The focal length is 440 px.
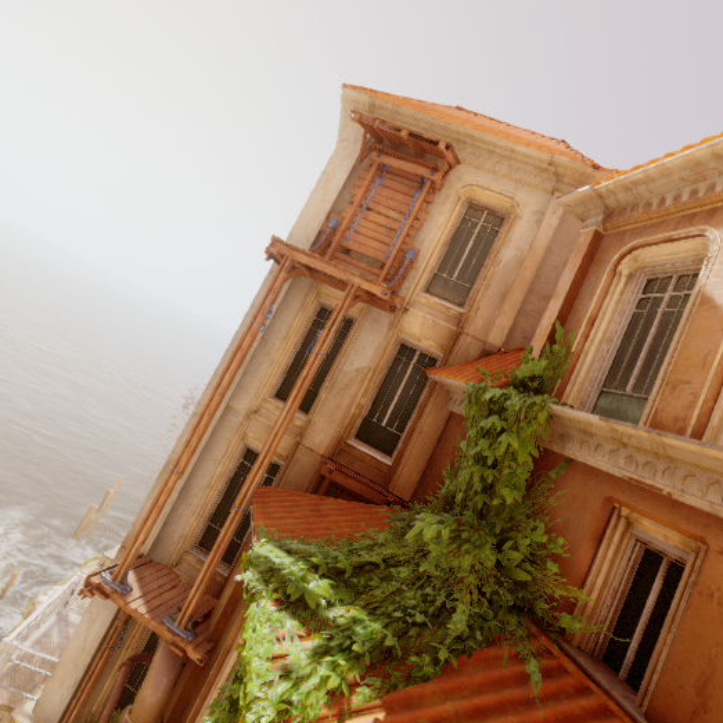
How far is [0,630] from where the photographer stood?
26901 mm

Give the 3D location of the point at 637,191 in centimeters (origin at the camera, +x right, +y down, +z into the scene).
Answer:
(438, -270, 669)

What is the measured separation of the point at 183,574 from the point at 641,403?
32.8 ft

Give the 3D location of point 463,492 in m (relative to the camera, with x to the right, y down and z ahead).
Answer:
(1.73, 2.18, 7.53)

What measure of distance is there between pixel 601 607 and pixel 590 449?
1.81 m

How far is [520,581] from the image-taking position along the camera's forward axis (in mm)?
5930

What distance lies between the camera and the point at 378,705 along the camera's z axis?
4247mm

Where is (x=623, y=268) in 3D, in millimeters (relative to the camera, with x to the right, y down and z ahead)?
(4215, -1513, 6851)

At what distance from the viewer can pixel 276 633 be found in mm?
5103

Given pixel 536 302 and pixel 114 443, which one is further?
pixel 114 443

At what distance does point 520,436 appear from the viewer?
6.40m

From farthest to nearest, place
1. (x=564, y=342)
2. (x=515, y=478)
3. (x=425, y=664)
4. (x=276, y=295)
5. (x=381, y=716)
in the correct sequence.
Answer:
1. (x=276, y=295)
2. (x=564, y=342)
3. (x=515, y=478)
4. (x=425, y=664)
5. (x=381, y=716)

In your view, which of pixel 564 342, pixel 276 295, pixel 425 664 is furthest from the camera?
pixel 276 295

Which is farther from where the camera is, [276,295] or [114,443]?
[114,443]

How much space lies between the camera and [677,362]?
519 centimetres

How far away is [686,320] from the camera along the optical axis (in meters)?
5.44

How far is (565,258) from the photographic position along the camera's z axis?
9.68 meters

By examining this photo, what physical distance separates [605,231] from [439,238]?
396 centimetres

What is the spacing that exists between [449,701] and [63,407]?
75.3 m

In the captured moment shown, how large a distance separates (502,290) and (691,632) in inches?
280

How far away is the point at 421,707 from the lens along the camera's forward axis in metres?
4.25

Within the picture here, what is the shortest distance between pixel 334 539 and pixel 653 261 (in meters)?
6.67
